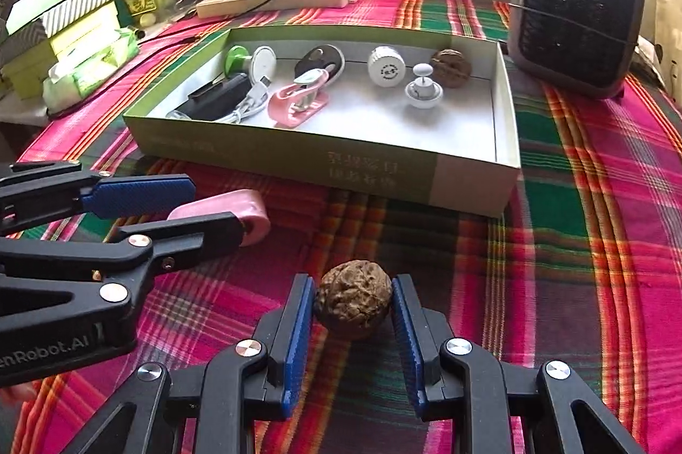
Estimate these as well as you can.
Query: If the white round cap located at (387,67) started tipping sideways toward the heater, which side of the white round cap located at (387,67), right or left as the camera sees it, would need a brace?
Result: Right
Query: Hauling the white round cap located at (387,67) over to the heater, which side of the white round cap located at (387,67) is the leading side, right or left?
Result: Right
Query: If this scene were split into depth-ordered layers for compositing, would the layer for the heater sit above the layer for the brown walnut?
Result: No
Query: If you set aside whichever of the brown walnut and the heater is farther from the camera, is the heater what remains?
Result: No
